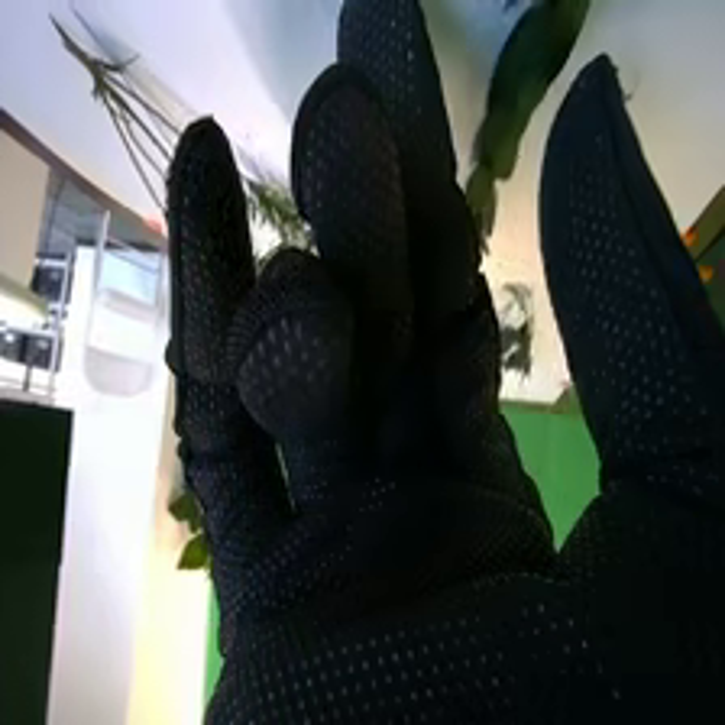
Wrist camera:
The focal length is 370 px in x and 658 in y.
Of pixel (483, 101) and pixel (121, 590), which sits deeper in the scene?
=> Pixel (121, 590).
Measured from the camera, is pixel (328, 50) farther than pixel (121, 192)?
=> No.
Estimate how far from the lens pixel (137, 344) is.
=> 99.7 inches.
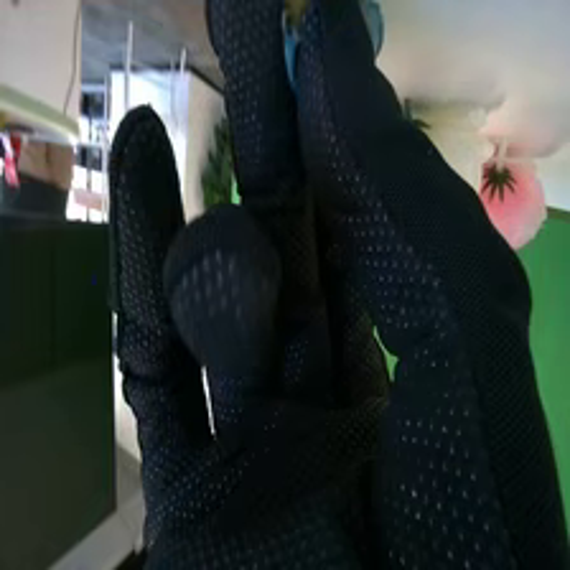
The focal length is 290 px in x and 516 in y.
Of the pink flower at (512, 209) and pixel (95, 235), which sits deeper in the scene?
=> Pixel (95, 235).
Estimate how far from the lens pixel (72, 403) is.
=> 20.3 inches.
